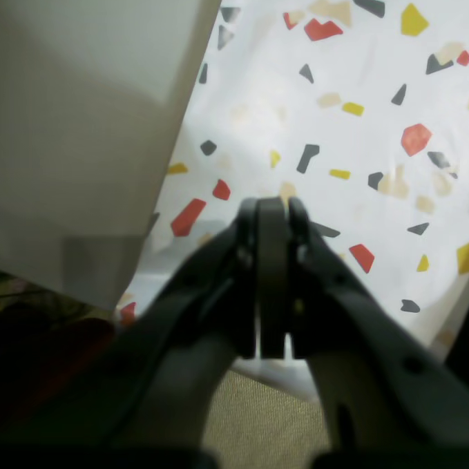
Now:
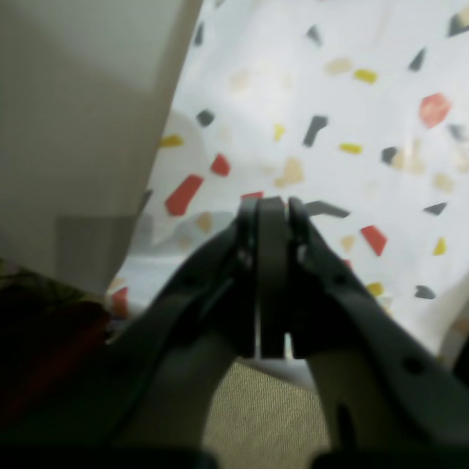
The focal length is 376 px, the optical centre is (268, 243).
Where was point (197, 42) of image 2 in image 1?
[202, 81]
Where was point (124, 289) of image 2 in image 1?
[132, 304]
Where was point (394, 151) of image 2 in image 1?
[379, 176]
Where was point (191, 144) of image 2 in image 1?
[195, 171]
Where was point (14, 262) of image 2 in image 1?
[25, 278]
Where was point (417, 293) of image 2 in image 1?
[403, 307]
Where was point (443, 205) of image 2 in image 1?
[426, 225]
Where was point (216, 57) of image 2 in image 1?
[218, 94]
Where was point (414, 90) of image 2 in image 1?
[396, 121]
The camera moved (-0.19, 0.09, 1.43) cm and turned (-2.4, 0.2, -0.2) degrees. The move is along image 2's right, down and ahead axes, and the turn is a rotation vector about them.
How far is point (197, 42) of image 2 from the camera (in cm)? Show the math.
Same point in image 1: (202, 81)
Lens distortion: small
With the camera's turn undone = (202, 81) rotated by (2.4, -0.2, 0.2) degrees = (200, 62)
Parallax in y = 62 - 42 = 20 px
Pixels from centre = 62 - 243 = -181 px
Depth = (focal length * move down - pixels from centre * move ahead) / parallax = (376 * 0.09 - (-181) * 1.43) / 20 = (33.84 - (-258.83)) / 20 = 292.67 / 20 = 14.6 cm
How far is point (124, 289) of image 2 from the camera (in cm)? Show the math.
Same point in image 1: (132, 304)
Lens distortion: small
With the camera's turn undone = (132, 304) rotated by (2.4, -0.2, 0.2) degrees = (131, 288)
Parallax in x = 131 - 124 = 7 px, too small to triangulate
Estimated depth ≈ 16.5 cm
